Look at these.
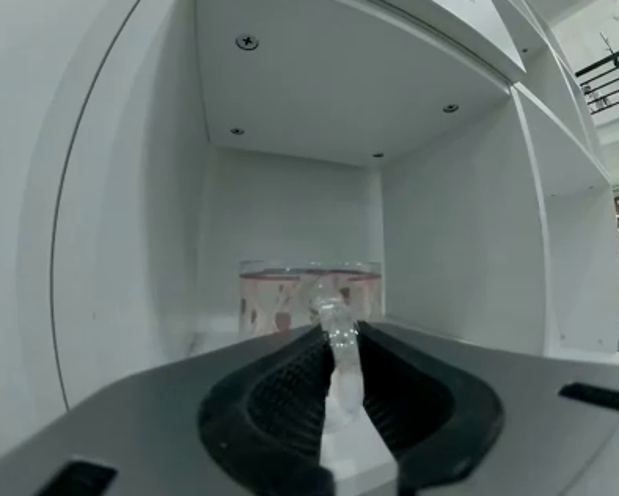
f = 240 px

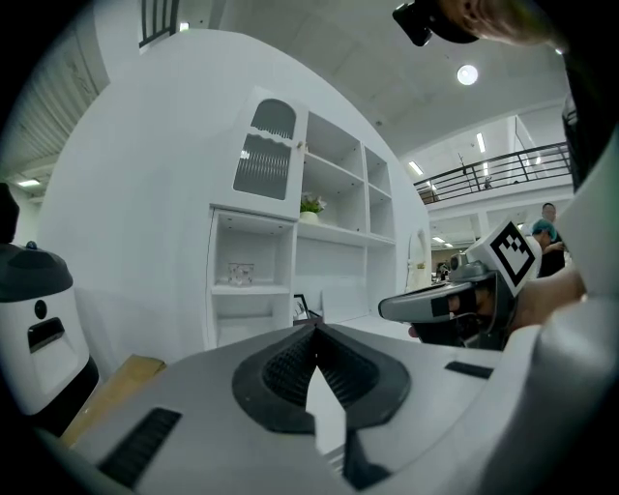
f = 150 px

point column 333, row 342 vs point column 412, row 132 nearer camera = Point column 333, row 342
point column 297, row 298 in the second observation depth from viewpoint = 29.5 inches
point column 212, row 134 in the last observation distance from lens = 22.3 inches
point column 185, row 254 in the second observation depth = 20.0 inches
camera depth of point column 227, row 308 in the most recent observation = 23.0 inches
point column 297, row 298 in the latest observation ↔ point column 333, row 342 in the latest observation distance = 27.6 inches
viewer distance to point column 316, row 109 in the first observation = 7.7 inches
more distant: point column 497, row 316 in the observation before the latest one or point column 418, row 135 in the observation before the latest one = Point column 418, row 135 in the observation before the latest one
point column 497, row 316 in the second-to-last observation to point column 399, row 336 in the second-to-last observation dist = 6.1 inches
